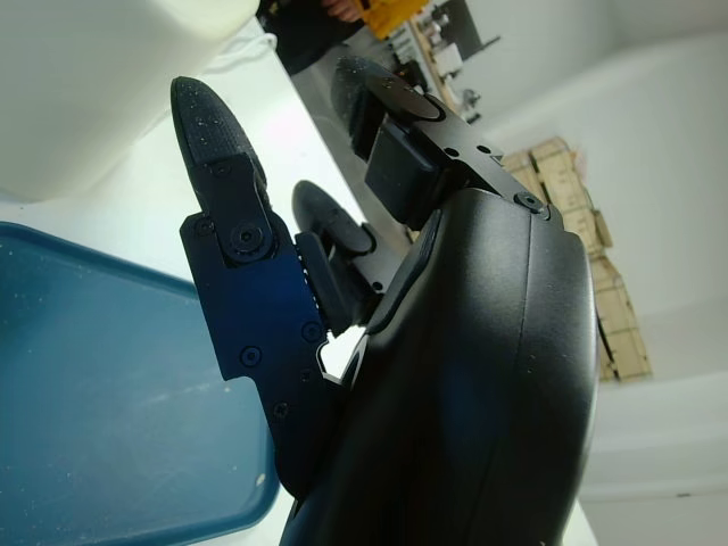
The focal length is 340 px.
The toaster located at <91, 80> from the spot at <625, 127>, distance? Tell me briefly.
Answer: Looks like 4.00 m.
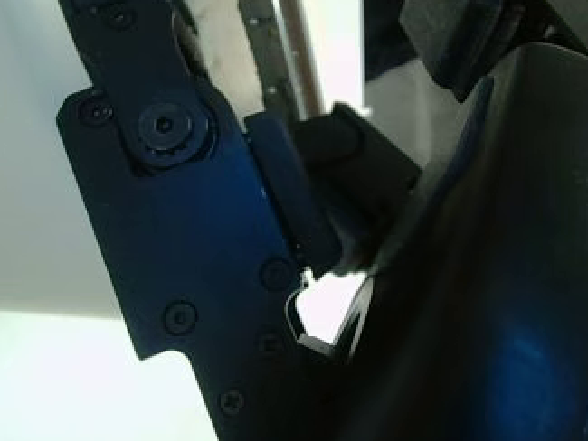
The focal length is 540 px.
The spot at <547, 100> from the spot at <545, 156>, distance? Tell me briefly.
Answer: Looks like 0.01 m.
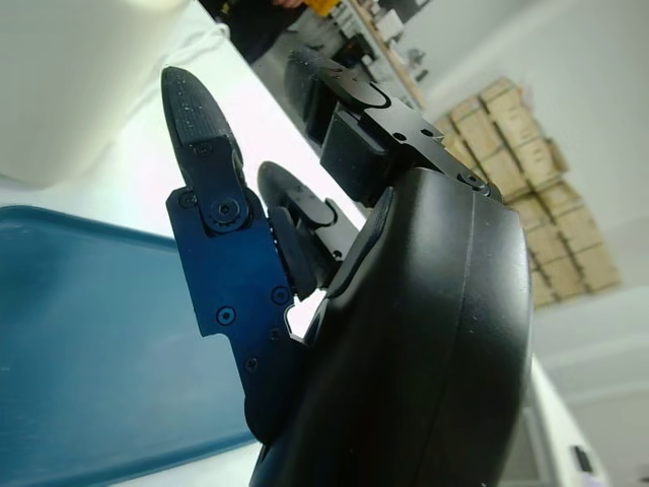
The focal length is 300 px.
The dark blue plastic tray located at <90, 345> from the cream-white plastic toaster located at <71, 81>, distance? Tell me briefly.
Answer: Looks like 0.16 m.
